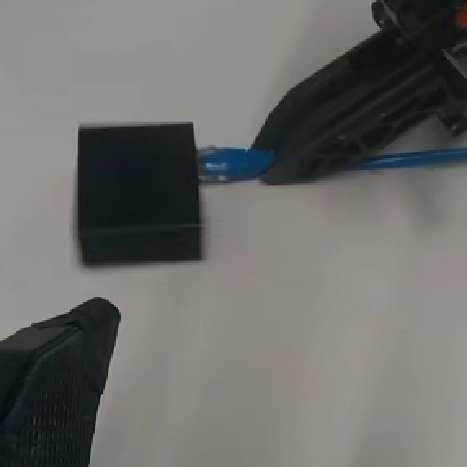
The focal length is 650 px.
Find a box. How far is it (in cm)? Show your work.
Position in the image: (136, 190)
Edges: (77, 196), (200, 191)
Size in the image = √((200 - 77)² + (196 - 191)²) = 123 px
Actual size ≈ 4.4 cm
Distance = focal length × actual size / size in the image = 650 × 4.4 / 123 = 23.3 cm
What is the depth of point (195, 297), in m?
0.222
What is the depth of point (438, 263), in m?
0.238
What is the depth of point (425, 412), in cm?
20.3
